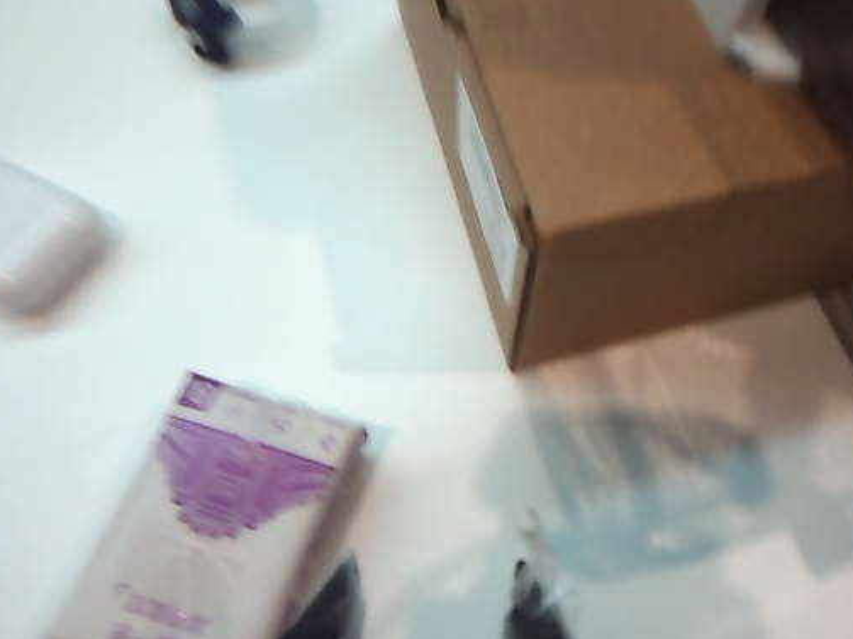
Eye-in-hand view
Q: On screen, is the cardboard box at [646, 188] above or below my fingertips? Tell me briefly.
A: In the image, the cardboard box at [646, 188] is above the fingertips.
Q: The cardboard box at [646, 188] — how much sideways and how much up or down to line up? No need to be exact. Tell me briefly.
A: The move is 0.04 metres right and 0.01 metres up.
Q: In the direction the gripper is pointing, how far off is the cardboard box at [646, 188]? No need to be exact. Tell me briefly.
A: Roughly 0.11 metres ahead of the tips.
